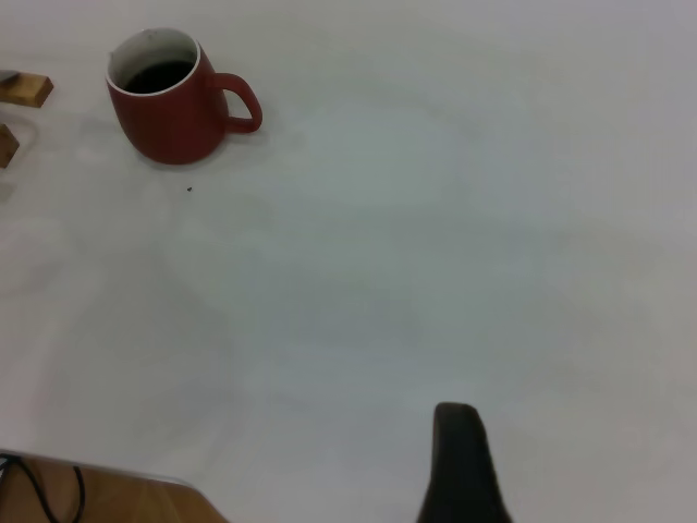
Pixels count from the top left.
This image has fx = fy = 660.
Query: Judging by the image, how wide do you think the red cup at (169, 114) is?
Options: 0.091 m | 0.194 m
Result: 0.091 m
